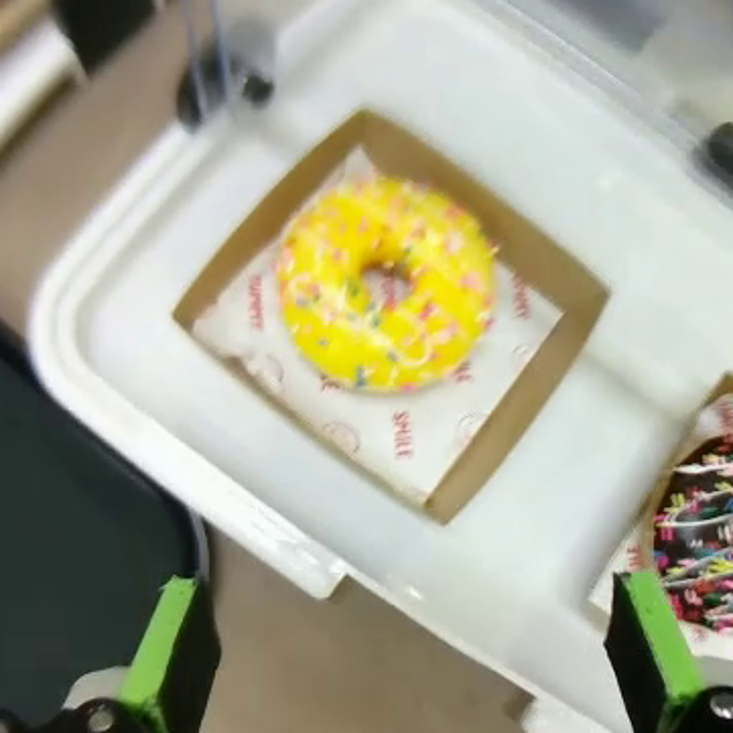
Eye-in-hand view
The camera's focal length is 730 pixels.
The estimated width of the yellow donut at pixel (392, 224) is 89 mm.
